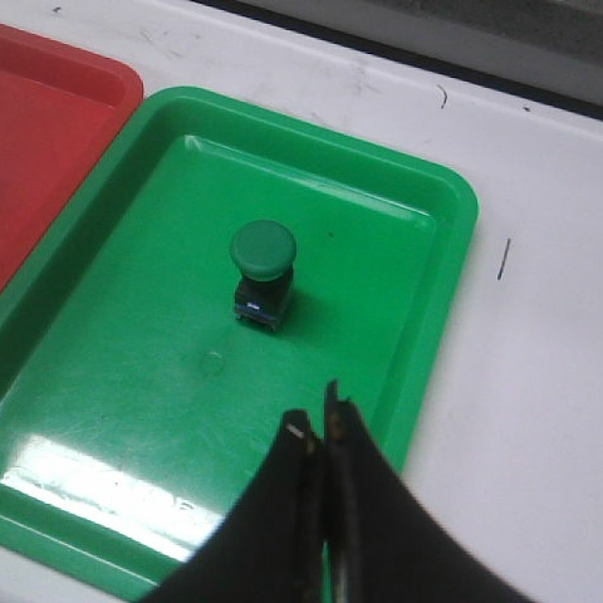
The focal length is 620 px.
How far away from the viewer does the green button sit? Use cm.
35.0

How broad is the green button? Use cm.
3.6

